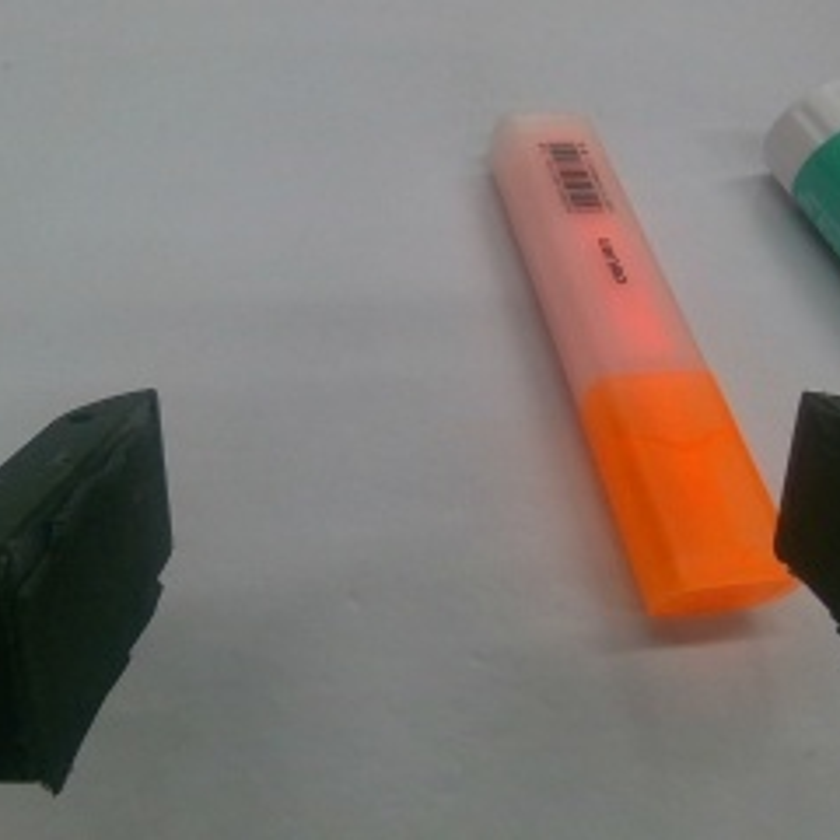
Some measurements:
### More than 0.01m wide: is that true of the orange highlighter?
Yes

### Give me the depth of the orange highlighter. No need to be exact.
0.12m

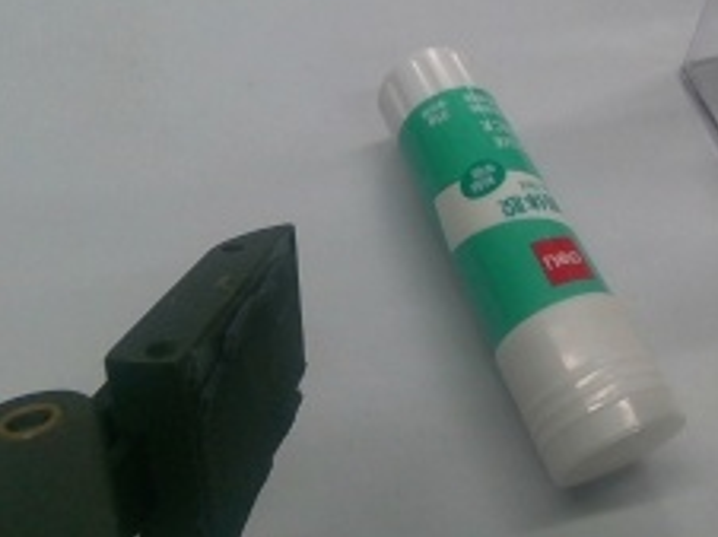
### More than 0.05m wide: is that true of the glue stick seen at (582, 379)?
No

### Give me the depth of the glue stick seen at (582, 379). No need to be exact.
0.12m

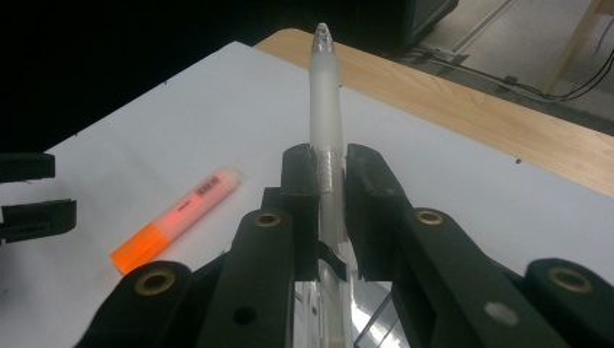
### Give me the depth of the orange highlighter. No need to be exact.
0.25m

